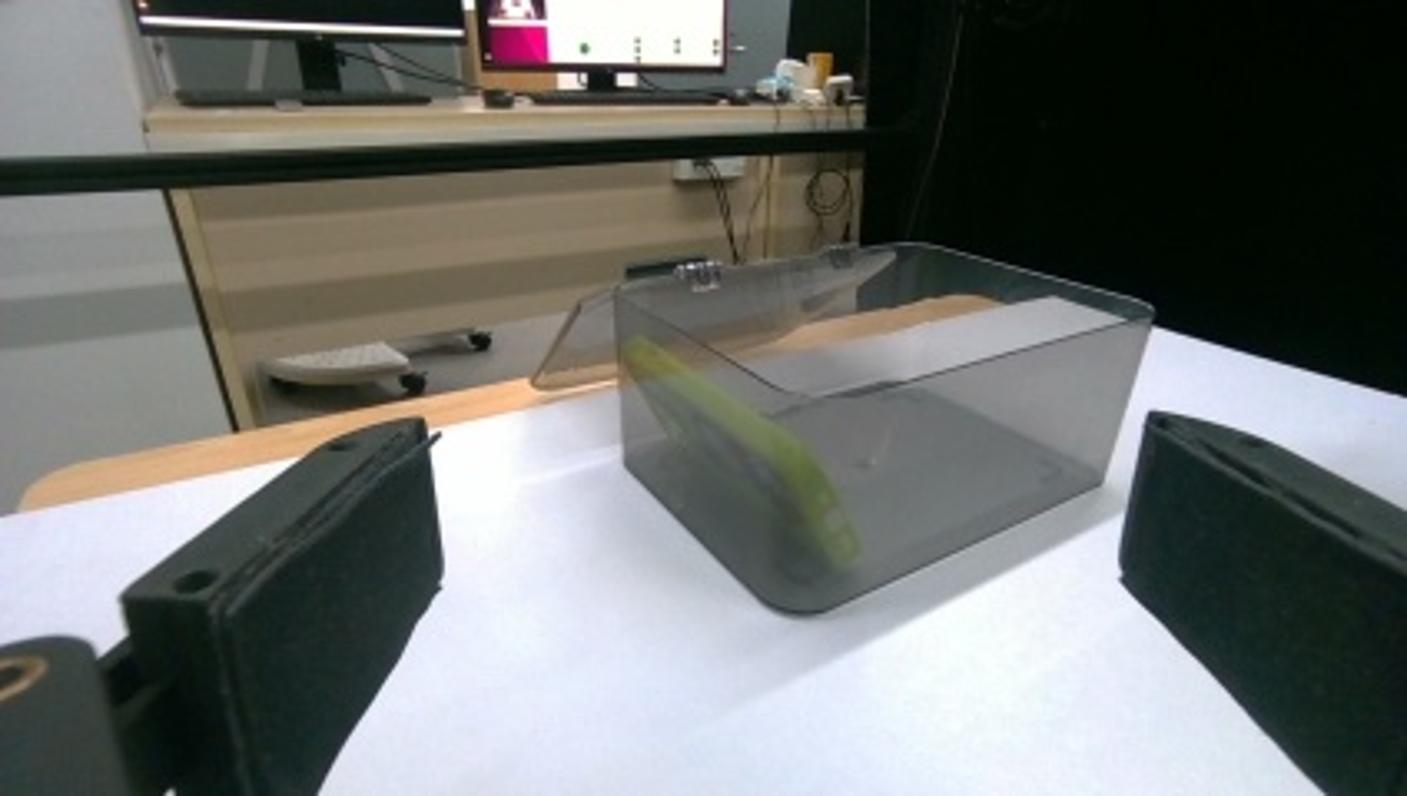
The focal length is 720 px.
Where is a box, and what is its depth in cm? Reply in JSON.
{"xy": [890, 422], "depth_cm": 26.8}
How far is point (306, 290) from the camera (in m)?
1.315
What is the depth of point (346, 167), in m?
0.990
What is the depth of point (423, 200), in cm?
135.0
